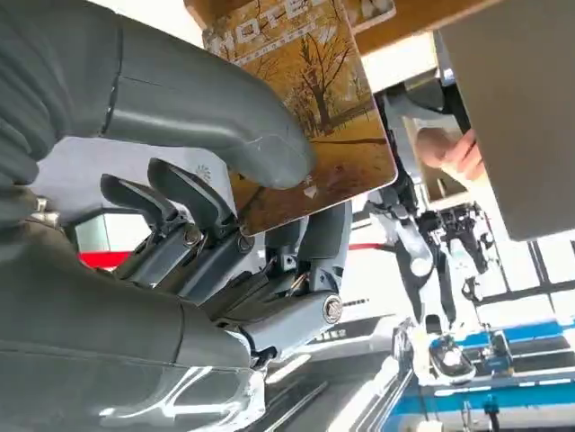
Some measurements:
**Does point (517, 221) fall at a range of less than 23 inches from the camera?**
Yes.

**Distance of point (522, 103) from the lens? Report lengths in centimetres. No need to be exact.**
Roughly 26 centimetres from the viewpoint.

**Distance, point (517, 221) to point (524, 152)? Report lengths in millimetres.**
Somewhere around 47 millimetres.

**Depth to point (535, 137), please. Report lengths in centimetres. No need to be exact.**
Its depth is about 25 centimetres.

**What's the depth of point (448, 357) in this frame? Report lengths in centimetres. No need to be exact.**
Somewhere near 204 centimetres.

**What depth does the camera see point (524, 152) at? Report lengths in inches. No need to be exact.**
Its depth is about 10 inches.

